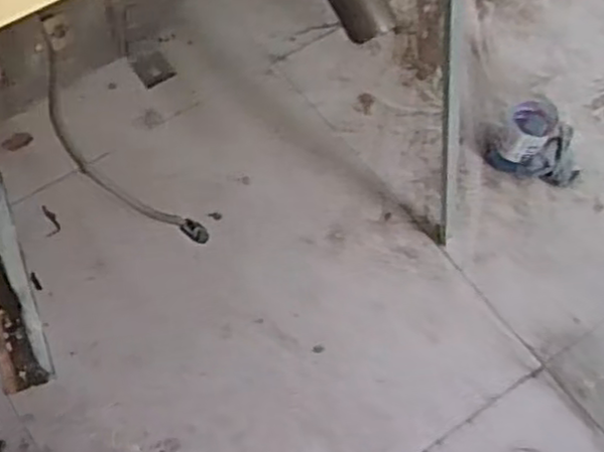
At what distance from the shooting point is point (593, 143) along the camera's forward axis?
3.561 ft

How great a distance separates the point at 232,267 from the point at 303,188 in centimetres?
15.7

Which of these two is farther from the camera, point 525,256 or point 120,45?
point 525,256

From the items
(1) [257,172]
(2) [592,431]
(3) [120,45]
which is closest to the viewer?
(3) [120,45]

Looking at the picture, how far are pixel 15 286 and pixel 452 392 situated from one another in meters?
0.583

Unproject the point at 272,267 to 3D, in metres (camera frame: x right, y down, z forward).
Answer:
(-0.042, 0.058, 0.952)

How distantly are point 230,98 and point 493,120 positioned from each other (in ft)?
1.233

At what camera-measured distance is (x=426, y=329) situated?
92.5cm

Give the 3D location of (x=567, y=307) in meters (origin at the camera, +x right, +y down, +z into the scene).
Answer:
(0.345, 0.115, 0.986)

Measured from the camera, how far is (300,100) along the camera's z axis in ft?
3.653

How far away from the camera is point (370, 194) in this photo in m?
1.043

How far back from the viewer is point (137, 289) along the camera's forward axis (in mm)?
913

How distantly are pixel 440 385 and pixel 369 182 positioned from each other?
1.014ft

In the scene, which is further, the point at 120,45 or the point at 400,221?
the point at 400,221

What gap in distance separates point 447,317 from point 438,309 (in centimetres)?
1.6

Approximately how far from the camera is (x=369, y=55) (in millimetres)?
1136

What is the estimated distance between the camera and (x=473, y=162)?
1083 mm

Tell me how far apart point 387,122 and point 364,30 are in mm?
363

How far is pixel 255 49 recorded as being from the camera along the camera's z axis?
3.837ft

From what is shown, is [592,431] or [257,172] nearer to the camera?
[592,431]

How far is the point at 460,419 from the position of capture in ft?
2.947

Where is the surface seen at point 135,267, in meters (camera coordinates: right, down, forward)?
(-0.224, 0.057, 0.931)

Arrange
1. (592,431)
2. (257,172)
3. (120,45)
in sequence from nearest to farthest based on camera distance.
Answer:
(120,45) < (592,431) < (257,172)
